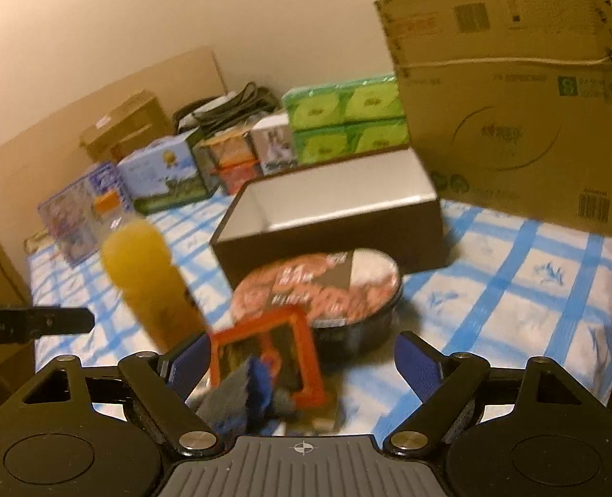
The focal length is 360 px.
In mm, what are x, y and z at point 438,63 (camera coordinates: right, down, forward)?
(217, -301, 506)

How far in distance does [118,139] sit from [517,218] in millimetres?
1620

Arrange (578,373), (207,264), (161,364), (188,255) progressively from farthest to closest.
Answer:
(188,255), (207,264), (578,373), (161,364)

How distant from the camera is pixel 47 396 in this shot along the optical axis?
0.220 feet

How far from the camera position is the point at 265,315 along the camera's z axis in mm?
392

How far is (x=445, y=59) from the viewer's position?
0.490 m

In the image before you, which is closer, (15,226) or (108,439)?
(108,439)

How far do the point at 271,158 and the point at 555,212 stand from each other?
0.655 m

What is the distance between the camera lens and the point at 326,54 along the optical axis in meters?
1.354

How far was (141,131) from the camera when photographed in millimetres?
1422

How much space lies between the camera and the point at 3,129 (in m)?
1.244

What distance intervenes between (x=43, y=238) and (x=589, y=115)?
1880 millimetres

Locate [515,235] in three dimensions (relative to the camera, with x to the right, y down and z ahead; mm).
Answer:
(337, -22, 514)

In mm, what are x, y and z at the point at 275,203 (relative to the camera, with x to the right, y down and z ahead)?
(-65, -94, 757)

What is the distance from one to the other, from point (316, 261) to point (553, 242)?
0.373 metres

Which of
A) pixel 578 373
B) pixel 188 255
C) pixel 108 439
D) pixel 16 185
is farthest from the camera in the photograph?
pixel 16 185

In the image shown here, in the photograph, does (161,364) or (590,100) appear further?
(590,100)

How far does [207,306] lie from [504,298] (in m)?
0.472

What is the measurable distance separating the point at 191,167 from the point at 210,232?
0.900ft

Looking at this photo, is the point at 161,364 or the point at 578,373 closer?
the point at 161,364

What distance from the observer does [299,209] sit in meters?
0.759

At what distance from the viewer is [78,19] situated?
1332 mm

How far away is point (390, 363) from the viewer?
1.330 ft
